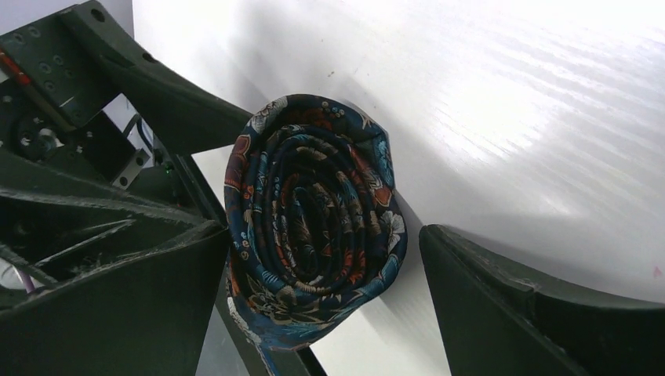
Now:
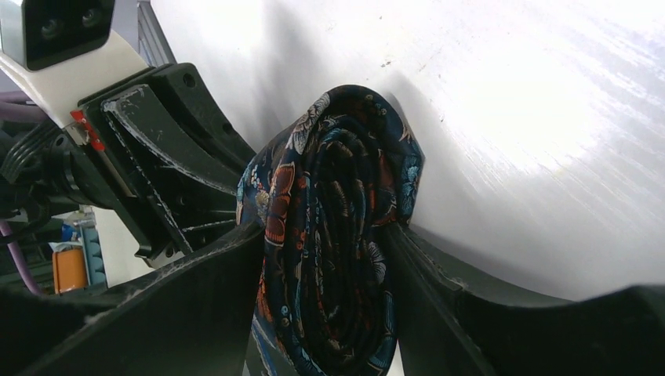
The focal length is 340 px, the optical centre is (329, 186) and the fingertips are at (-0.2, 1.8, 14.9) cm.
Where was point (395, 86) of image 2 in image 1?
[339, 88]
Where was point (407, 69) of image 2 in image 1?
[345, 73]
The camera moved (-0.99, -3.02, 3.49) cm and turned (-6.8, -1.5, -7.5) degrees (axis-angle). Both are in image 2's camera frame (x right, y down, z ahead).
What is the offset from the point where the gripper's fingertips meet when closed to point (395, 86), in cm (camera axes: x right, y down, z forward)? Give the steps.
In image 1: (339, 88)
Lens distortion: small
Corrected for the turn = (339, 88) rotated by (6.8, 1.5, 7.5) degrees = (365, 45)
Shift in y = 45 - 86 = -41 px
Pixels from centre = 45 - 186 = -141 px
Depth = (focal length · move down - pixels from centre · move ahead) / shift = (340 · (-3.02) - (-141) · 3.49) / (-41) = (-1026.8 - (-492.09)) / (-41) = -534.71 / (-41) = 13.0 cm
Right of the camera = (x - centre x) · depth / focal length = (395 - 329) · 13.0 / 340 = 2.5 cm
Down from the camera = (y - centre y) · depth / focal length = (86 - 186) · 13.0 / 340 = -3.8 cm
Offset = (right, down, depth) - fingertips = (2.5, -3.8, 13.0) - (-0.2, 1.8, 14.9) = (2.7, -5.6, -1.9) cm
Would closing now pinch that exact spot? no
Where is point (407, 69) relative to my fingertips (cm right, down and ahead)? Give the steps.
In image 1: (345, 73)
Lens distortion: small
Corrected for the turn = (345, 73) rotated by (6.8, 1.5, 7.5) degrees = (373, 30)
Shift in y = 30 - 69 = -39 px
Pixels from centre = 30 - 186 = -156 px
Depth = (focal length · move down - pixels from centre · move ahead) / shift = (340 · (-3.02) - (-156) · 3.49) / (-39) = (-1026.8 - (-544.44)) / (-39) = -482.36 / (-39) = 12.4 cm
Right of the camera = (x - centre x) · depth / focal length = (407 - 329) · 12.4 / 340 = 2.8 cm
Down from the camera = (y - centre y) · depth / focal length = (69 - 186) · 12.4 / 340 = -4.3 cm
Offset = (right, down, depth) - fingertips = (2.8, -4.3, 12.4) - (-0.2, 1.8, 14.9) = (3.0, -6.1, -2.5) cm
Would closing now pinch that exact spot? no
